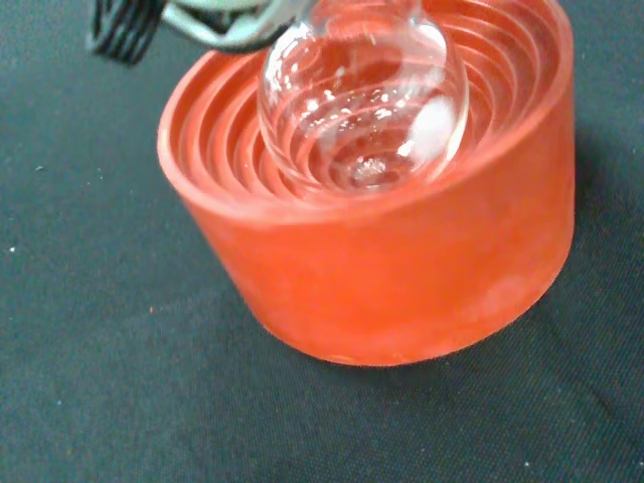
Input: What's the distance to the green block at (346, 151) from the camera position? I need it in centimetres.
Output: Not in the image
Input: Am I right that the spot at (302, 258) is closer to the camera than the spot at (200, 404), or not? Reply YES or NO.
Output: YES
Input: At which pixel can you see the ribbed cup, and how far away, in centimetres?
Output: (382, 231), 11.2 centimeters
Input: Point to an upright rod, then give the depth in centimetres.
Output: Not in the image
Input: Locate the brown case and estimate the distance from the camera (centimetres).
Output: Not in view
